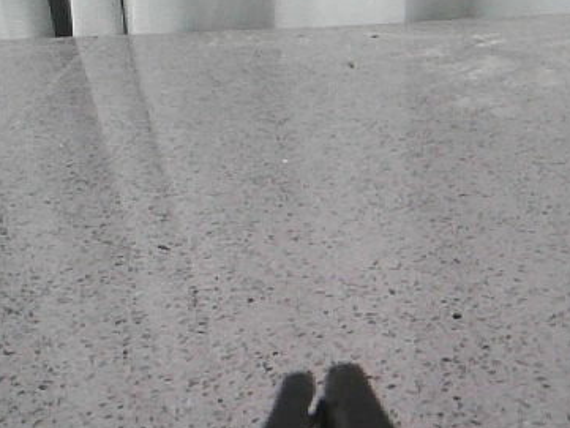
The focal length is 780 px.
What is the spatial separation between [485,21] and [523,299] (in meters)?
0.408

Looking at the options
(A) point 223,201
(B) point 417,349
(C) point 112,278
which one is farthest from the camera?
(A) point 223,201

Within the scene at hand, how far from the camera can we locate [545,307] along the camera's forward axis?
268 millimetres

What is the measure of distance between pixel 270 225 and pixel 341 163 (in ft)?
0.233

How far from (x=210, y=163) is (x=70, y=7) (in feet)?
1.073

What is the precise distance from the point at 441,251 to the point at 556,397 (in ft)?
0.295

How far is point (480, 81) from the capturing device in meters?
0.493

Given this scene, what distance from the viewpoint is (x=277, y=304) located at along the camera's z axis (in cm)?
28.2

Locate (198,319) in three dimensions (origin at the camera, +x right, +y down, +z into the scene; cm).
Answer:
(-3.1, 3.8, 27.7)

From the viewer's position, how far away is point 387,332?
262mm

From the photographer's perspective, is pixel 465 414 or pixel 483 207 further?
pixel 483 207

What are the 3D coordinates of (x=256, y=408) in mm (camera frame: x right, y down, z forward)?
(-8, 58, 234)

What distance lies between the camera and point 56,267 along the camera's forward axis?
318mm

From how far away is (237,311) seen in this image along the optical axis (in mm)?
279

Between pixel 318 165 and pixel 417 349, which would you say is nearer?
pixel 417 349

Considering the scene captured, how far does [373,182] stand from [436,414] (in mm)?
162

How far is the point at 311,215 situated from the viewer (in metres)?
0.342

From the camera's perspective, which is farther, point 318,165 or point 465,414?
point 318,165

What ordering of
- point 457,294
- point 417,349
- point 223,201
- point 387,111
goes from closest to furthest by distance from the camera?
point 417,349, point 457,294, point 223,201, point 387,111

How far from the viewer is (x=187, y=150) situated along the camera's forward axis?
420 millimetres

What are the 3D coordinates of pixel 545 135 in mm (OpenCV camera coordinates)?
(138, -42, 406)

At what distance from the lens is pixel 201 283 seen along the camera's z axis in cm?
29.9

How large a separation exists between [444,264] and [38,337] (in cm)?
15.0
